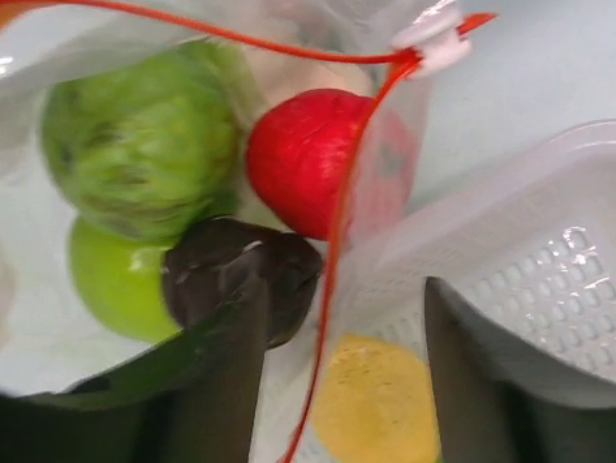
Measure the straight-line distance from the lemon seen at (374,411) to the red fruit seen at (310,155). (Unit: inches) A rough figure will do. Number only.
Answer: 5
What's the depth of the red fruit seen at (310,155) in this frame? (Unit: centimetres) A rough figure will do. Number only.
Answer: 18
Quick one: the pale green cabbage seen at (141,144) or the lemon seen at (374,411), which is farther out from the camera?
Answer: lemon
